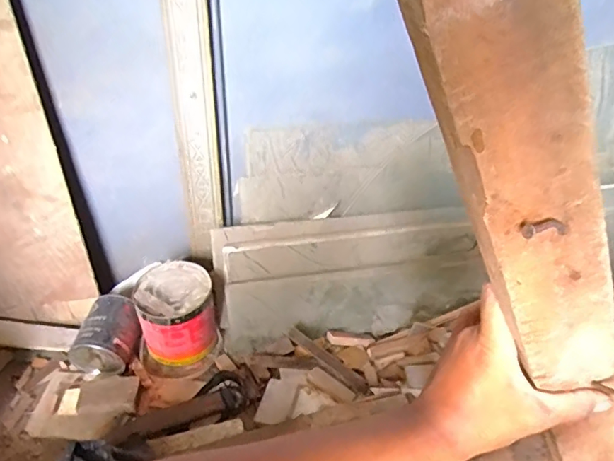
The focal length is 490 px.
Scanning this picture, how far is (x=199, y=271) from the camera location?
3.331 feet

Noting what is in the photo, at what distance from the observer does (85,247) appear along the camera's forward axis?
38.54 inches

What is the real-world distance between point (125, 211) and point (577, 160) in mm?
971

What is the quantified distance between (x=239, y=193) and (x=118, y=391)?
1.497ft

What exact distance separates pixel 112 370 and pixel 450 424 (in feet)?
2.598

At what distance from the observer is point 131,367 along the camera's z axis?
38.04 inches

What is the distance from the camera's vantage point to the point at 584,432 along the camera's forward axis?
15.36 inches

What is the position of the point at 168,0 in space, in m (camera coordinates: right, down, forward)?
(-0.227, -0.379, 0.802)

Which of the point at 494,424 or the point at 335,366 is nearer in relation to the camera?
the point at 494,424

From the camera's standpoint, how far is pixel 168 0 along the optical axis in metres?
0.800

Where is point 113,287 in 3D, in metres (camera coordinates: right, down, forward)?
(-0.439, 0.129, 1.106)

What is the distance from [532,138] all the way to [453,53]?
0.062m

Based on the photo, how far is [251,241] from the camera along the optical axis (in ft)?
3.409

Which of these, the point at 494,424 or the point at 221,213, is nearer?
the point at 494,424

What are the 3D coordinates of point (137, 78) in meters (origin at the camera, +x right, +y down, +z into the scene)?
(-0.334, -0.299, 0.960)

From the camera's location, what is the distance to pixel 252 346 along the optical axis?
1032 millimetres

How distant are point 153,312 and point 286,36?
0.587m

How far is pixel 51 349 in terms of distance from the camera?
1.011 meters

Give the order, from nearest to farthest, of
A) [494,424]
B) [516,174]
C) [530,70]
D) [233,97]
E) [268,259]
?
[530,70]
[516,174]
[494,424]
[233,97]
[268,259]

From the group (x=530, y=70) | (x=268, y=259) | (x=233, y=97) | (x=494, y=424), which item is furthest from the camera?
(x=268, y=259)

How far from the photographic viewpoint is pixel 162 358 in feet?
3.283

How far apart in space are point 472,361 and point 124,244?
0.923 metres

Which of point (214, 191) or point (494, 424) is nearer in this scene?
point (494, 424)
